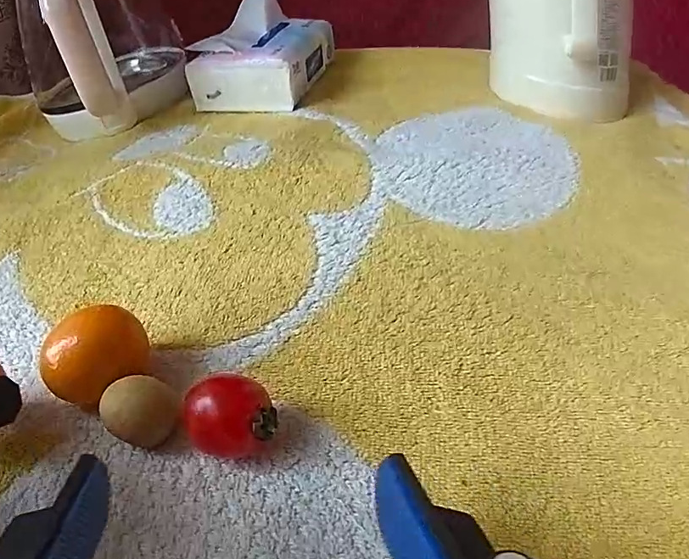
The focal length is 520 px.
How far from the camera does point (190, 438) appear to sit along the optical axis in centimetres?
16.0

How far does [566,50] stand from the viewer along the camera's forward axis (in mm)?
332

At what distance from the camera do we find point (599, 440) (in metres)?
0.162

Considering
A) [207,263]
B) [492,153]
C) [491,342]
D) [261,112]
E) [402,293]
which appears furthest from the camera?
[261,112]

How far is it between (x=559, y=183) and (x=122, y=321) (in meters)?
0.246

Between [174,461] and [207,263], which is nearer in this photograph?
[174,461]

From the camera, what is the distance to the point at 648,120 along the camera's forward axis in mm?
368

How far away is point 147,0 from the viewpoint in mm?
410

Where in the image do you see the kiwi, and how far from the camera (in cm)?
(140, 410), 16.2 cm

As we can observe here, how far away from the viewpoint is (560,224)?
259 millimetres

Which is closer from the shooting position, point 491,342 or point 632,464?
point 632,464

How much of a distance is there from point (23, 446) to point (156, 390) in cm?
6.8

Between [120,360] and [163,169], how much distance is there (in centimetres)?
18.7

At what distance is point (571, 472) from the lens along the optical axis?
154 mm

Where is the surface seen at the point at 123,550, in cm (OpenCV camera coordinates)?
(-6.8, 8.7, 13.9)

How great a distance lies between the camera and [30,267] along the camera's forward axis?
10.60 inches

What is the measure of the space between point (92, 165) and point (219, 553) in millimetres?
315

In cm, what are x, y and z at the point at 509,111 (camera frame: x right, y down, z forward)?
(12.9, -12.8, 37.1)
